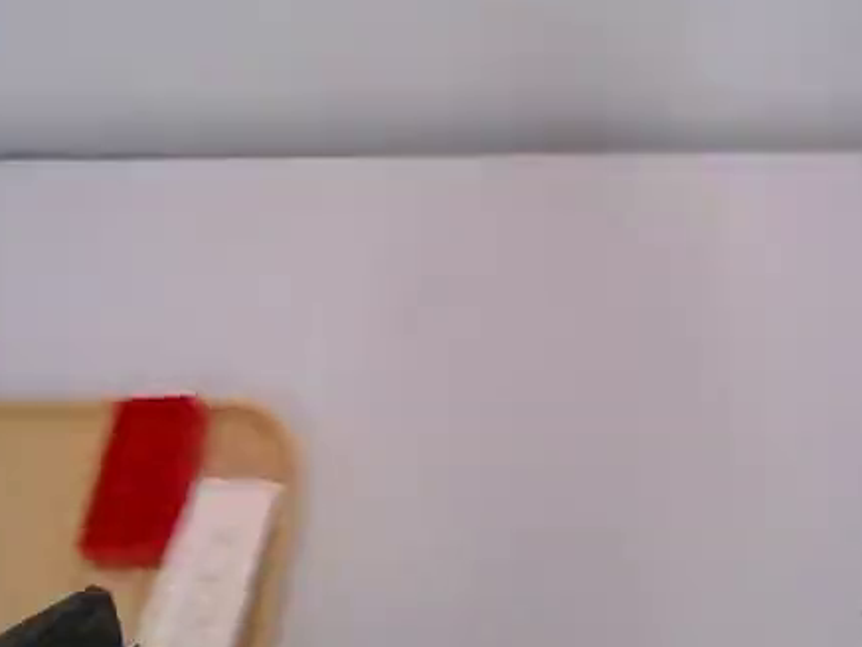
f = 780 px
The red block seen at x=147, y=483 is roughly 35mm across.
From one end to the other, the red block seen at x=147, y=483 is roughly 68mm.
